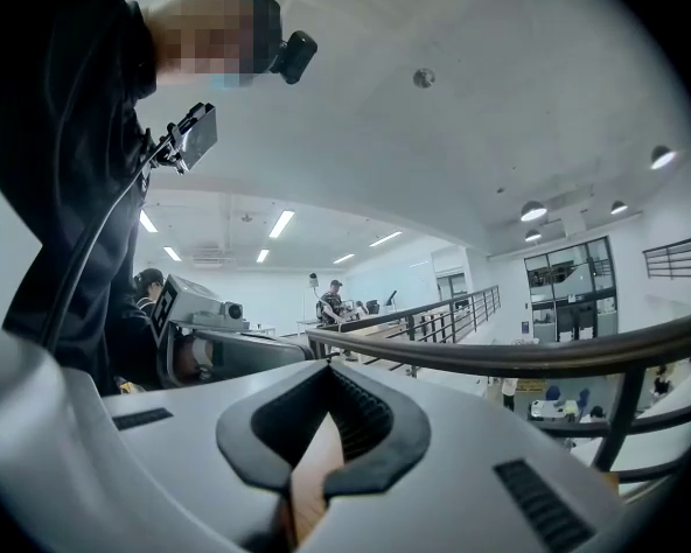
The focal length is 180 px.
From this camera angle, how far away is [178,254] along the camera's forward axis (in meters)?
3.831

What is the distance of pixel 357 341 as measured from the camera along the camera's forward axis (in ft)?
2.753

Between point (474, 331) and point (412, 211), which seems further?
point (474, 331)

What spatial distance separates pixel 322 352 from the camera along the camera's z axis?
1216mm

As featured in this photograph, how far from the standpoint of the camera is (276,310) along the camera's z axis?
237.57 inches

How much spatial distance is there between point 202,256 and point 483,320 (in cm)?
884.8

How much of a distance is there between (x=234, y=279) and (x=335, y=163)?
18.019 ft

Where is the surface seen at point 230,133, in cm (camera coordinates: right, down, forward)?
(-97.9, -126.4, 108.3)

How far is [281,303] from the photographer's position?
616.4cm

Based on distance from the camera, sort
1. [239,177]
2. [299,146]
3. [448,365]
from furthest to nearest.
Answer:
[299,146] → [239,177] → [448,365]

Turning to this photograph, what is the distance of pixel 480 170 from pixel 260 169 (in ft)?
14.680

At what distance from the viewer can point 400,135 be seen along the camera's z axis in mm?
2299

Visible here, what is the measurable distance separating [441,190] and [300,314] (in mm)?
5867

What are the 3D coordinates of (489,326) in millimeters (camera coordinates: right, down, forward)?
(3812, 1287, 3856)

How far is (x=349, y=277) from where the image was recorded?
7.145 m

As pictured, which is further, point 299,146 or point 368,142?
point 368,142

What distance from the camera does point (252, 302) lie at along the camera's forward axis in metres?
5.651

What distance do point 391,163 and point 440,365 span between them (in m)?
2.553

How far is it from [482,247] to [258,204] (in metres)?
6.533

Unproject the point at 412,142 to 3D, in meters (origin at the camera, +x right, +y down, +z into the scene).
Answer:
(1.154, -2.219, 2.433)

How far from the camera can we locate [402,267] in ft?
19.320

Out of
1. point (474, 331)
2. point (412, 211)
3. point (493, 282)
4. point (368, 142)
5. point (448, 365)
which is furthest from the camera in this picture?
point (493, 282)

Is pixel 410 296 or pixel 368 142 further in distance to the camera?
pixel 410 296
